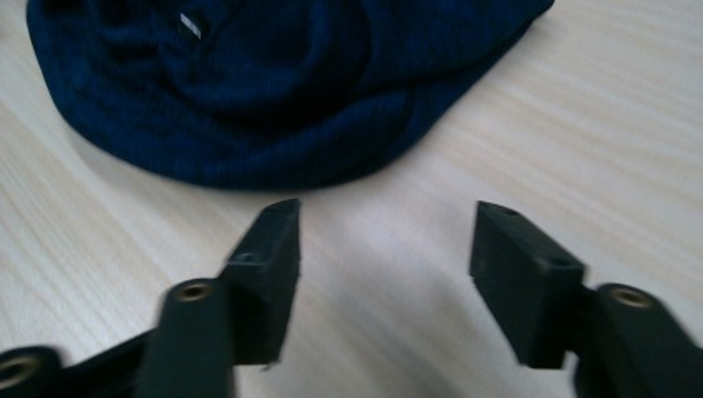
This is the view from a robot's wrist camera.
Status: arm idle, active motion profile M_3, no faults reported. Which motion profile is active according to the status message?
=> M_3
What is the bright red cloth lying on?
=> The cloth is dark blue, not red, and it lies on a light wood-grain surface.
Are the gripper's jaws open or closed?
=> Open
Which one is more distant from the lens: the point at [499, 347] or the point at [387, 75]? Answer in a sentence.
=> The point at [387, 75], it's more distant.
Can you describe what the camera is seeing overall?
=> A dark blue fabric item lies on a pale wood-grain surface at the top of the view. Two black gripper fingers reach in from the bottom, with bare surface between them.
